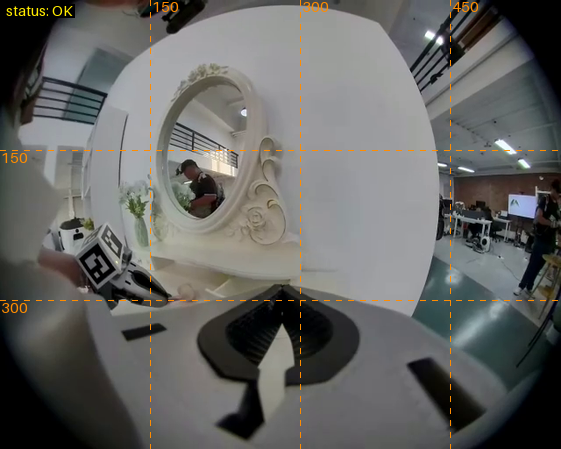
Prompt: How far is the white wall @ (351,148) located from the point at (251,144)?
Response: 30.2 centimeters

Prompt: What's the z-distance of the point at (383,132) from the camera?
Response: 32.5 centimeters

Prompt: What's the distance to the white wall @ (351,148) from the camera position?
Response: 35.5 centimeters

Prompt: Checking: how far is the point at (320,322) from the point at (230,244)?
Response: 40.8 centimeters

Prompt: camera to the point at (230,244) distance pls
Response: 41.9 centimeters

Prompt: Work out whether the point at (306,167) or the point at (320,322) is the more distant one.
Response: the point at (306,167)

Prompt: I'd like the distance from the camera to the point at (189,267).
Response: 45.0 centimeters

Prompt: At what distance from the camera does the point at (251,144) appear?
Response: 34.0 centimeters

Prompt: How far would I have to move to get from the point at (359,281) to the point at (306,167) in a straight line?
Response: 42.4 centimeters

